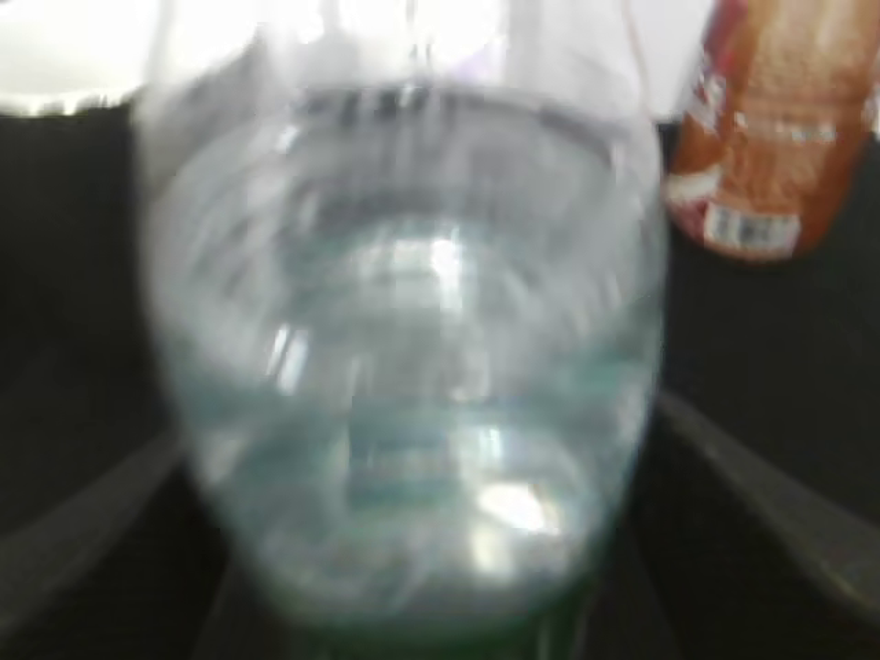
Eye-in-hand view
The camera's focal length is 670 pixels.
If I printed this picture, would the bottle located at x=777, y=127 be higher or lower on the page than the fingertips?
Higher
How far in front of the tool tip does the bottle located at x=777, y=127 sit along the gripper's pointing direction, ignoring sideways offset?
93 mm
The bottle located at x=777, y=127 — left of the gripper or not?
Nope
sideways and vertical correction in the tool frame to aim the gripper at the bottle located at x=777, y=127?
98 mm to the right, then 40 mm up
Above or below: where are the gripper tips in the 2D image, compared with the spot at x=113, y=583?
Above
